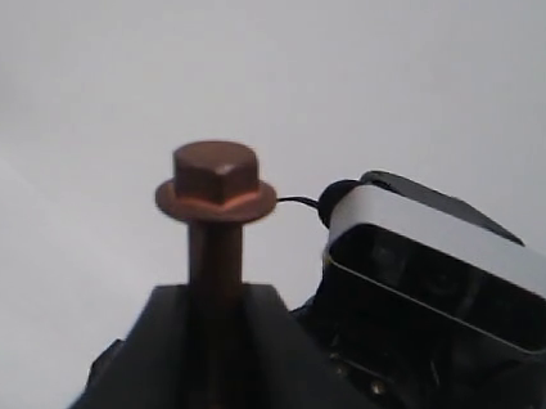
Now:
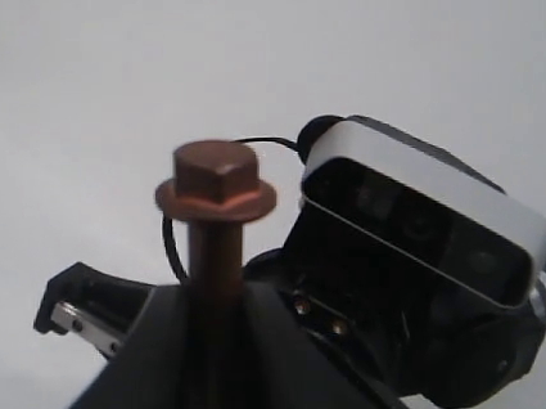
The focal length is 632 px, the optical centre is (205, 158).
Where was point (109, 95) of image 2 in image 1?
[138, 147]
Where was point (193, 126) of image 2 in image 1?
hidden
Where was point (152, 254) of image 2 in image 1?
hidden
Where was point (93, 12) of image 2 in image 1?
[121, 68]
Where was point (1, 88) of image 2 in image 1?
[34, 143]
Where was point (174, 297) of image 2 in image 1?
on the gripper
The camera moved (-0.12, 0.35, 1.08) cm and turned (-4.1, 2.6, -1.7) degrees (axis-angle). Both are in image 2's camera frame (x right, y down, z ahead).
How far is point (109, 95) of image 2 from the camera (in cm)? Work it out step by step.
In image 1: (138, 147)
Lens distortion: small
With the camera's turn undone = (138, 147) rotated by (4.1, -2.6, 1.7) degrees = (110, 99)
Parallax in y = 99 - 95 = 4 px, too small to triangulate
Depth by eye ~ 80.7 cm
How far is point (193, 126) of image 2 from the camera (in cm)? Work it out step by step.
In image 1: hidden, so can't triangulate
Depth by eye ~ 79.1 cm
